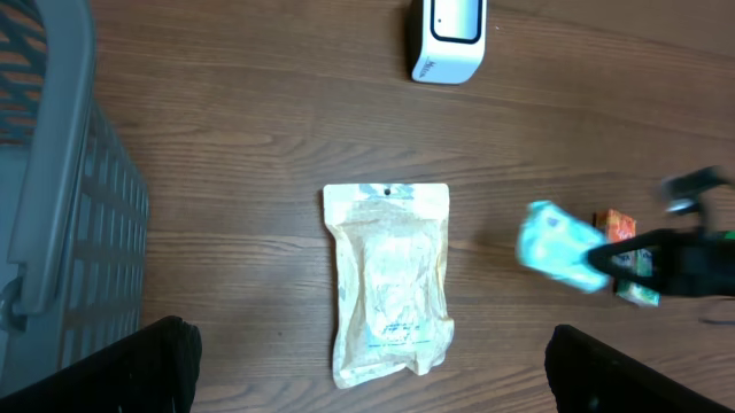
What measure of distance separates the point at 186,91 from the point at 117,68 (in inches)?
3.02

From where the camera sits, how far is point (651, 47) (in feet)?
2.182

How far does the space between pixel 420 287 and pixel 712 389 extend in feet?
1.690

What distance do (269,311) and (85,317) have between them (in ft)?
0.730

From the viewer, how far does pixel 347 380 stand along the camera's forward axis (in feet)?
1.353

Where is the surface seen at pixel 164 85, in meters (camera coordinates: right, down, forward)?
(-0.239, -0.143, 0.433)

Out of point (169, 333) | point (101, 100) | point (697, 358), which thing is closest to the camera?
point (169, 333)

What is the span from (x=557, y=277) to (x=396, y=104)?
0.298 metres

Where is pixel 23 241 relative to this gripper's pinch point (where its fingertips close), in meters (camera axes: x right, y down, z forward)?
(-0.133, -0.021, 0.048)

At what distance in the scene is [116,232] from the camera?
261mm

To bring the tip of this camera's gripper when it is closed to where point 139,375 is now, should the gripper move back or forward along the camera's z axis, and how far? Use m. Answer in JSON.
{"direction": "back", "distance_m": 0.019}

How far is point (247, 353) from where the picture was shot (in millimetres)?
406

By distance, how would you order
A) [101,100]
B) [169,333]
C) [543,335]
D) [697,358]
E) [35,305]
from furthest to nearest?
[697,358]
[543,335]
[101,100]
[35,305]
[169,333]

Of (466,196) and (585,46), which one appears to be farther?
(585,46)

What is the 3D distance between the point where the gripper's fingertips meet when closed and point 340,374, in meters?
0.353

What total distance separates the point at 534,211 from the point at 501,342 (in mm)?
180

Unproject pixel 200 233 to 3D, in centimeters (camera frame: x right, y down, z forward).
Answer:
(-18.8, 2.9, 41.4)

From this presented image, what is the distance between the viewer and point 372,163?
484 mm

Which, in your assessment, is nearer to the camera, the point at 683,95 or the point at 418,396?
the point at 418,396

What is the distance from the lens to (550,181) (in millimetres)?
555

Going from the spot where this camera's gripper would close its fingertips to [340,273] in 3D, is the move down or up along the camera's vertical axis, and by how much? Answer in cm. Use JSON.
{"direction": "down", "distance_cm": 4.1}

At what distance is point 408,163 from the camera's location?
1.633 feet

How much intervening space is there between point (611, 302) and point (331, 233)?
16.85 inches

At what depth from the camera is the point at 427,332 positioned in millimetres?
429

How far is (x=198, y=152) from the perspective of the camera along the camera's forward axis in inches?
16.89

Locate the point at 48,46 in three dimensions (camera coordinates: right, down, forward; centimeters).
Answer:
(-13.4, -6.7, 15.4)

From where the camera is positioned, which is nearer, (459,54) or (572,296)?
(459,54)
